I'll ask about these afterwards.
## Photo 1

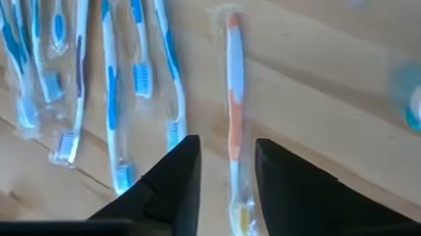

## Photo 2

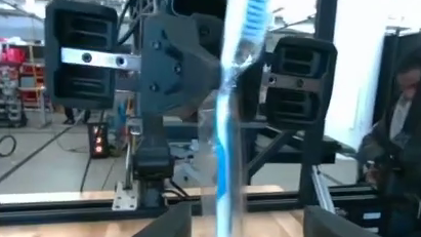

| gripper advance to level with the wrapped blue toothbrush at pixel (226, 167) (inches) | 1.9 |
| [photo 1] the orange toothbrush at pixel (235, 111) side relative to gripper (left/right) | right |
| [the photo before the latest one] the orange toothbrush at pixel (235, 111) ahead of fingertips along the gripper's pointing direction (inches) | 6.8 |
